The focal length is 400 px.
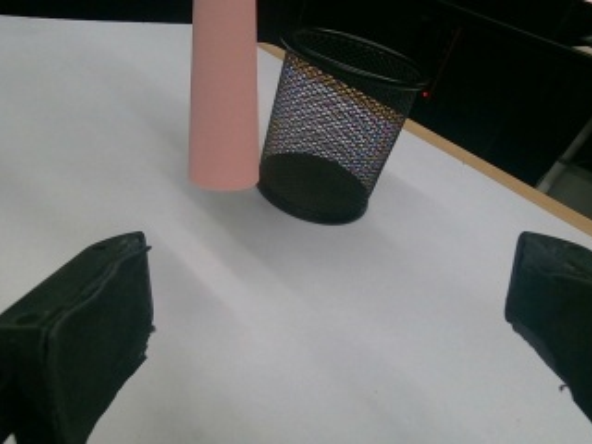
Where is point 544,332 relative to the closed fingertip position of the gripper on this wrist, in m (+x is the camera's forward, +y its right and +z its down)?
(-0.038, 0.038, 0.014)

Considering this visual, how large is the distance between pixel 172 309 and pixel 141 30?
0.417 m

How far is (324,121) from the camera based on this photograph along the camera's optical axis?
8.80 inches

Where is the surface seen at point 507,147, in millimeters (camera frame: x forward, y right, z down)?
(1553, 821, -291)

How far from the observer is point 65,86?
1.048 feet

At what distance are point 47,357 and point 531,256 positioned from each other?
0.274 feet

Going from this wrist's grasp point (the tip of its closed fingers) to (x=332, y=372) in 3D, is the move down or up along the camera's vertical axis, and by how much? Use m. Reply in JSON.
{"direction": "down", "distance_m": 0.060}

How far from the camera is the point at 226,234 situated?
23.1 centimetres

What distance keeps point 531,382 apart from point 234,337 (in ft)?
0.497

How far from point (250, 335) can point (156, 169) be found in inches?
5.45

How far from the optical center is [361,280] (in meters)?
0.230

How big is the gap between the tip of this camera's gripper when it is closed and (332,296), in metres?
0.107

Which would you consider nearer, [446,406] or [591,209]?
[446,406]

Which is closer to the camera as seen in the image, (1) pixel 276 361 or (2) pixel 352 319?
(1) pixel 276 361

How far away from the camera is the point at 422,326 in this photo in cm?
21.3

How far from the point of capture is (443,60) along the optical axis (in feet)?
5.910

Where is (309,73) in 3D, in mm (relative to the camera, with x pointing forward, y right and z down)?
(214, 7, -79)

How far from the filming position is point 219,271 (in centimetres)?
20.7

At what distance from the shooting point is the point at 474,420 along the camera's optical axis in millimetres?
176

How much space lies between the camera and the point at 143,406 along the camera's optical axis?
0.145 metres

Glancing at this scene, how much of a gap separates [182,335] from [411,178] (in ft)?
0.819

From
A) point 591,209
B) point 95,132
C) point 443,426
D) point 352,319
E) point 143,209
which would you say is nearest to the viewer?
point 443,426

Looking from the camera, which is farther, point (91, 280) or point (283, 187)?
point (283, 187)

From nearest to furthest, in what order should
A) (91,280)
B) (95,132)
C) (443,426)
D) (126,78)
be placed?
(91,280), (443,426), (95,132), (126,78)

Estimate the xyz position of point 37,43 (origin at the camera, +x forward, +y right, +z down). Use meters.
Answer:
(0.367, -0.238, -0.165)

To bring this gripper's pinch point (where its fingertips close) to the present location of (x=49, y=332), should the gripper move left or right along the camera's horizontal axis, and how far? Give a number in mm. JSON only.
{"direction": "left", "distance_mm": 43}
